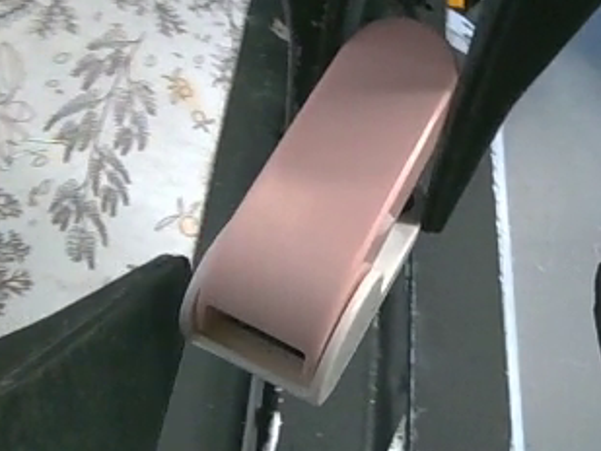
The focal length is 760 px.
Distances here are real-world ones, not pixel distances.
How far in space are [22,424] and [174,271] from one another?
56 mm

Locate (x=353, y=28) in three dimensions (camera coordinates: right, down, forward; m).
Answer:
(0.010, -0.037, 0.140)

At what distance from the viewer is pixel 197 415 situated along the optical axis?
273 mm

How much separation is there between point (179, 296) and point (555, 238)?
12.71 inches

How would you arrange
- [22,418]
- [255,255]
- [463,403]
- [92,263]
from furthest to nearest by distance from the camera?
1. [463,403]
2. [92,263]
3. [255,255]
4. [22,418]

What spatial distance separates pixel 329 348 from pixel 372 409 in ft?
0.640

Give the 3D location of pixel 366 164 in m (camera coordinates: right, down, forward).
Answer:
(0.011, -0.010, 0.126)

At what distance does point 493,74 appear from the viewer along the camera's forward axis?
130 millimetres

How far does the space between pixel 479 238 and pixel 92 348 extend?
0.989ft

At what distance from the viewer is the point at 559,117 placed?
0.487m

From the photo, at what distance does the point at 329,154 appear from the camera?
127 mm

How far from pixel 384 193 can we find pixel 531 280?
0.969 feet

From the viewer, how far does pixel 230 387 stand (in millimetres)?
284

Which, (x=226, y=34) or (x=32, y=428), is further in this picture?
(x=226, y=34)

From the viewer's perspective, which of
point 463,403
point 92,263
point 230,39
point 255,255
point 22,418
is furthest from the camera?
point 230,39

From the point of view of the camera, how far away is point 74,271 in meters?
0.270

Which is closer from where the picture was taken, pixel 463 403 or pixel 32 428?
pixel 32 428

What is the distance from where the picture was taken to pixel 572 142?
1.584 feet

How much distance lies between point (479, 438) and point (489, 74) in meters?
0.235

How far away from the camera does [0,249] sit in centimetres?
26.0

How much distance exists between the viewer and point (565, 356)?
15.15 inches

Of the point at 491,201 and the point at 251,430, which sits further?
the point at 491,201

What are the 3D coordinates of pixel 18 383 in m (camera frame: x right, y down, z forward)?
(-0.031, 0.018, 0.091)
